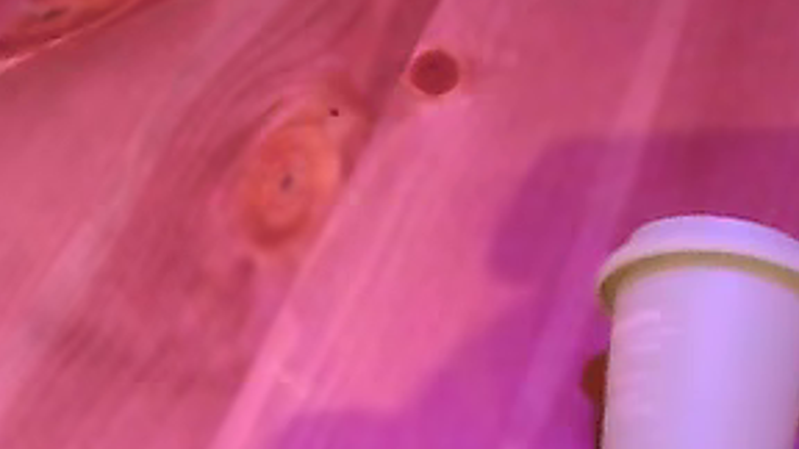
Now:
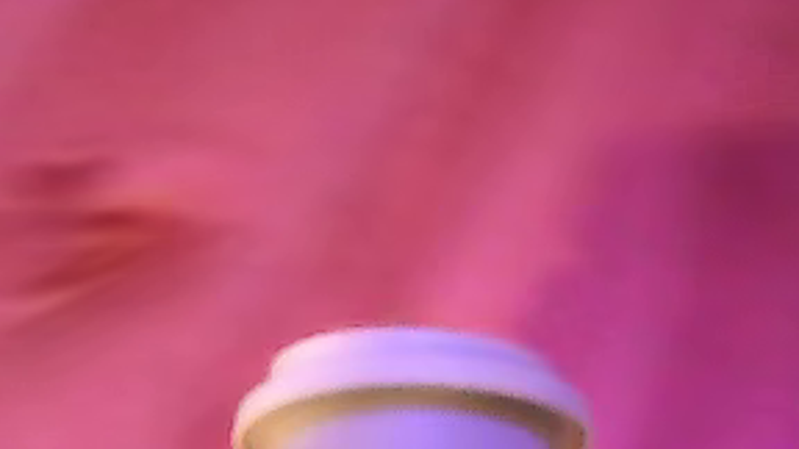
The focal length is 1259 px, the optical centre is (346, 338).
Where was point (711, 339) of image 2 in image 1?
[731, 41]
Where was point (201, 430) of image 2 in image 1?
[177, 169]
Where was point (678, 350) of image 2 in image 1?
[695, 55]
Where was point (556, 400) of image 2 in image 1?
moved
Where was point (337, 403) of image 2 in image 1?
moved
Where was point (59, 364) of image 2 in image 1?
[24, 119]
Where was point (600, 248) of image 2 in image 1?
out of view
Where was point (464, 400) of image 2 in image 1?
moved
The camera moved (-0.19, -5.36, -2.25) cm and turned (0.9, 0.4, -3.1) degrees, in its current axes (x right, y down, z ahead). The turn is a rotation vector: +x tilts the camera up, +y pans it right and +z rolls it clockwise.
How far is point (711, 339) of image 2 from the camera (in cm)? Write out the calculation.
In image 1: (731, 41)
Lens distortion: small
Without the rotation = (731, 41) rotated by (-0.9, -0.4, 3.1) degrees = (735, 83)
Shift in y = 83 - 339 = -256 px
Pixels from centre = 83 - 338 = -255 px
Depth = (focal length × move down - pixels from centre × move ahead) / shift = (1259 × (-5.36) - (-255) × (-2.25)) / (-256) = (-6748.24 - 573.75) / (-256) = -7321.99 / (-256) = 28.6 cm
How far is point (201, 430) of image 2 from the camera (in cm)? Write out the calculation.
In image 1: (177, 169)
Lens distortion: small
Without the rotation = (177, 169) rotated by (-0.9, -0.4, 3.1) degrees = (177, 180)
Shift in y = 180 - 430 = -250 px
Pixels from centre = 180 - 338 = -158 px
Depth = (focal length × move down - pixels from centre × move ahead) / shift = (1259 × (-5.36) - (-158) × (-2.25)) / (-250) = (-6748.24 - 355.5) / (-250) = -7103.74 / (-250) = 28.4 cm
